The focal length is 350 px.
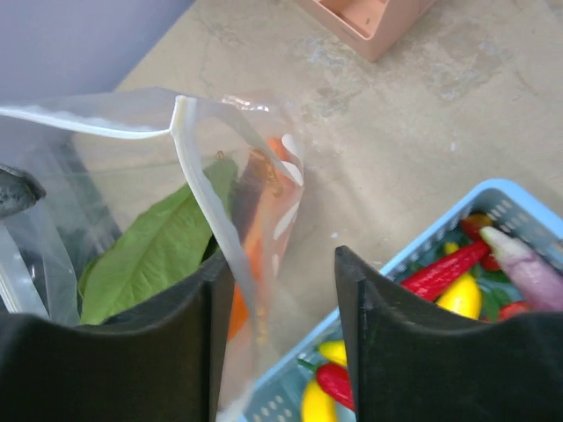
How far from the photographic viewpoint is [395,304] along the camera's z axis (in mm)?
84

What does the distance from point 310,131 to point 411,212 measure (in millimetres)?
149

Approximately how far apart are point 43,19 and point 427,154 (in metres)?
0.515

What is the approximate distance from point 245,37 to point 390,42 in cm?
19.7

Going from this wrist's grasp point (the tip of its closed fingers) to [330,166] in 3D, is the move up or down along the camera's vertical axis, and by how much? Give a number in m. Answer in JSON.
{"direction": "up", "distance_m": 0.071}

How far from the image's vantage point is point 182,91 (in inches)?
19.20

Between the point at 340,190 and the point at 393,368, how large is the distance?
31.8 centimetres

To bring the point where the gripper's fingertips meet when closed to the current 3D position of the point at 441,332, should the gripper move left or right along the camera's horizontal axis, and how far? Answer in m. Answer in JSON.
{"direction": "right", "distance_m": 0.024}

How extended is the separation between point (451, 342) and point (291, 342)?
0.348m

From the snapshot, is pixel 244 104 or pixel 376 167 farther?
pixel 244 104

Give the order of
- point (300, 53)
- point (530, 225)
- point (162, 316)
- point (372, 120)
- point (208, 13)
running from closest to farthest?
1. point (162, 316)
2. point (530, 225)
3. point (372, 120)
4. point (300, 53)
5. point (208, 13)

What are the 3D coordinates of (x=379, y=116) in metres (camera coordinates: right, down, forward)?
(0.102, -0.110, 0.382)

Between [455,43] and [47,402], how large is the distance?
0.439 m

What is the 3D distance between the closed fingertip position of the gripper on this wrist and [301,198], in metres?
0.251

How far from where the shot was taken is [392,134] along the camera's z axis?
374 mm

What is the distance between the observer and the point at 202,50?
19.25 inches

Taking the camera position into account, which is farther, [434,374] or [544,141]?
[544,141]

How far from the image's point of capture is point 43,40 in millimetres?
468

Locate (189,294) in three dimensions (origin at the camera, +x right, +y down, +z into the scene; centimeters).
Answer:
(-2.6, 2.1, 9.1)

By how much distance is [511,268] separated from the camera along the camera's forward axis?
279mm

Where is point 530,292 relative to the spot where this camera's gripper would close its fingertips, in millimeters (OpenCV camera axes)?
(194, 45, 122)

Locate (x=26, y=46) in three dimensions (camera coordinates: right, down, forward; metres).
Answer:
(-0.352, -0.229, 0.461)

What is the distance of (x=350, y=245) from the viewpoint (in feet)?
1.211

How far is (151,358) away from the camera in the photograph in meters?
0.062

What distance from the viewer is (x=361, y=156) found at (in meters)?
0.382

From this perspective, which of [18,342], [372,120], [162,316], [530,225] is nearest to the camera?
[18,342]

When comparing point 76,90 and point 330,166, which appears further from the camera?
point 76,90
